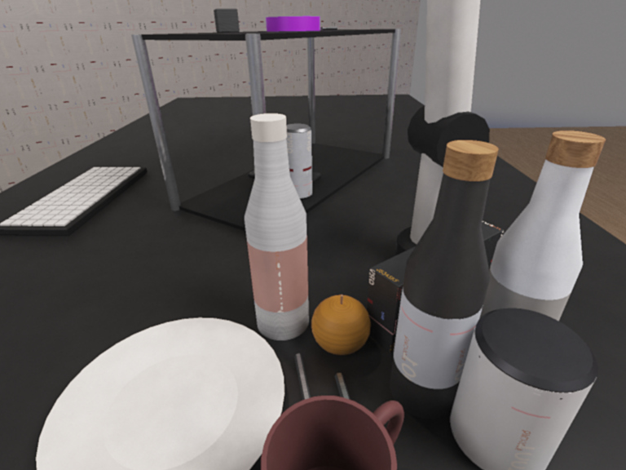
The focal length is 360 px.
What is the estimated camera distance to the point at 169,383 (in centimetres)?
34.7

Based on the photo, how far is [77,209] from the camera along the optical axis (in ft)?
2.150

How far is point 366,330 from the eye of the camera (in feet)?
1.178

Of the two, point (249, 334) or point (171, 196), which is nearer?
point (249, 334)

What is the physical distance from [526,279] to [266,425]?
0.772ft

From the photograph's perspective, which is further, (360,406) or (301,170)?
(301,170)

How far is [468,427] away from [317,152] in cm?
78.1

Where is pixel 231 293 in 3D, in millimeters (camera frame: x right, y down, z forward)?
(-106, 75, 469)

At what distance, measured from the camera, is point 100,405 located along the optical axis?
0.324 m

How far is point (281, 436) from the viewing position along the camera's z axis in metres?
0.234

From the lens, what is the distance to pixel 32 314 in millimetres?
439

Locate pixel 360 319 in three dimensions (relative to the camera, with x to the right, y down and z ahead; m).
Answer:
(0.047, 0.083, 0.356)

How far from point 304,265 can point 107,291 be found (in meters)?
0.285

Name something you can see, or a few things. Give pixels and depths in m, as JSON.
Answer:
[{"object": "bottle", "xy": [546, 232], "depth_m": 0.261}, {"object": "can", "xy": [519, 392], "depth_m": 0.227}]

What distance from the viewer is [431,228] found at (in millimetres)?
254

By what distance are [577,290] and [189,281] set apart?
50.6cm

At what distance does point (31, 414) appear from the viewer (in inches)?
12.79

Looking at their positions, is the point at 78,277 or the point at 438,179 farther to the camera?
the point at 78,277
